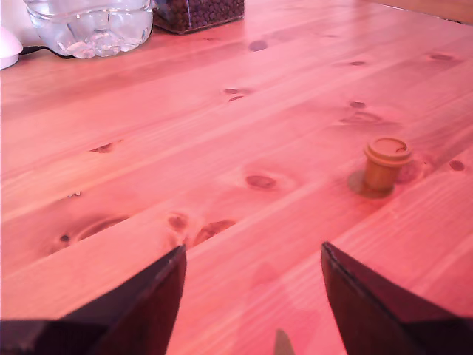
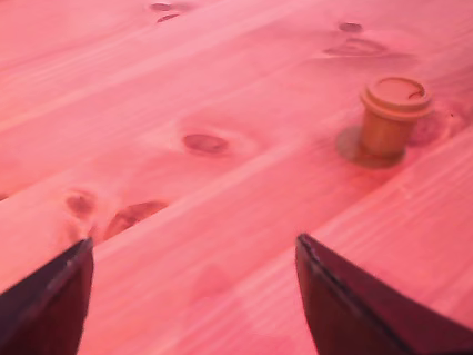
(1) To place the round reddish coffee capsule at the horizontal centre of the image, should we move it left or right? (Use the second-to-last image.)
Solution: Left
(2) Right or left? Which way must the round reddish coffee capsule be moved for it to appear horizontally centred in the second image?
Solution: Left
